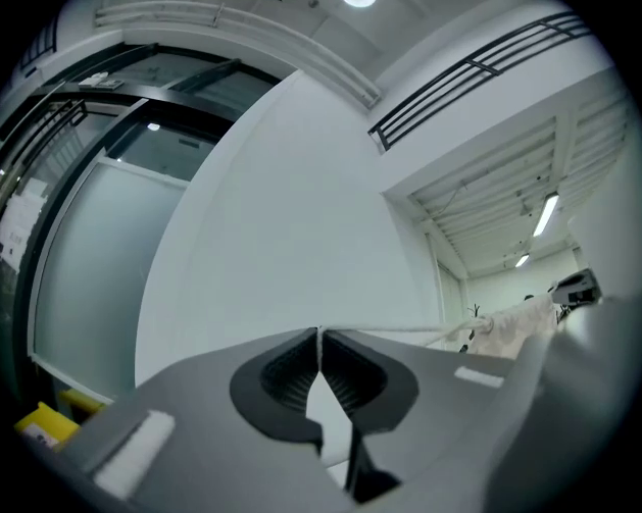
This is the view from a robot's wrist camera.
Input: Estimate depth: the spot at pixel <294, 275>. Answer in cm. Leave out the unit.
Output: 56
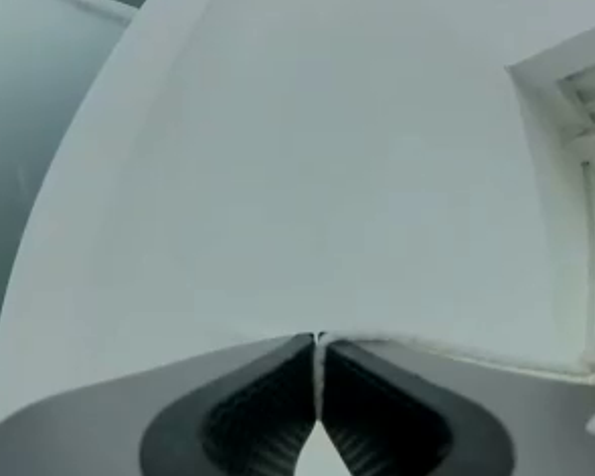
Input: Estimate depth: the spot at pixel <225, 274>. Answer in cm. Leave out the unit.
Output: 47
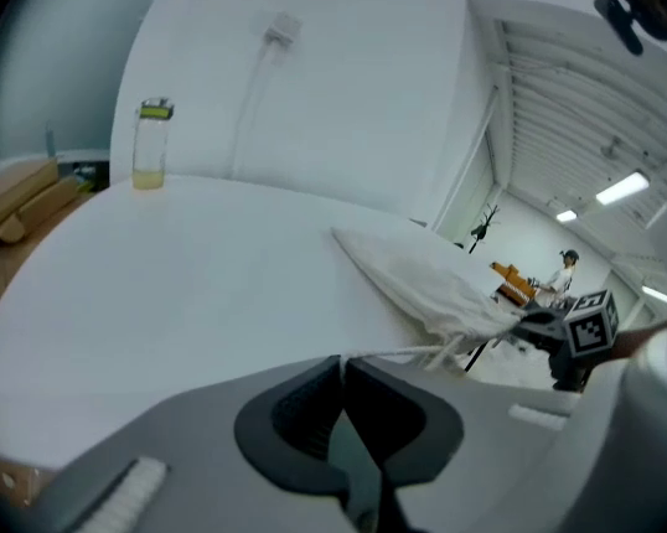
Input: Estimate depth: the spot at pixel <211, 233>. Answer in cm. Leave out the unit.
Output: 22
